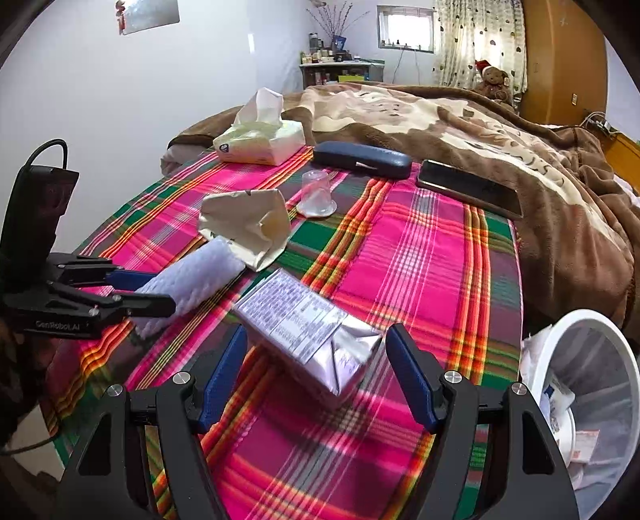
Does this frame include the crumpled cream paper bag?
yes
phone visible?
yes
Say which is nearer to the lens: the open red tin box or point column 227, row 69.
The camera can't see the open red tin box from here.
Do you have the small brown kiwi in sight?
no
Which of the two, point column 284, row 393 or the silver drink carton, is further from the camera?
That would be point column 284, row 393.
